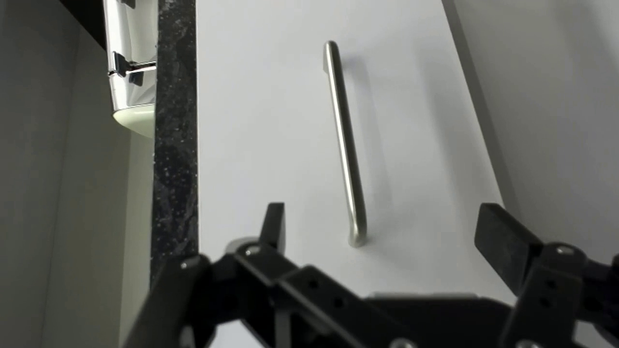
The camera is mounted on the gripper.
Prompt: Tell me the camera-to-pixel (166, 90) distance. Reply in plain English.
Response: I'd estimate 0.266 m.

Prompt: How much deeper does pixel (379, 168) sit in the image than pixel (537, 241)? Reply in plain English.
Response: 0.055 m farther.

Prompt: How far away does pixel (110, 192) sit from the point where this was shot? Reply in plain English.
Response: Pixel (110, 192) sits about 0.862 m away.

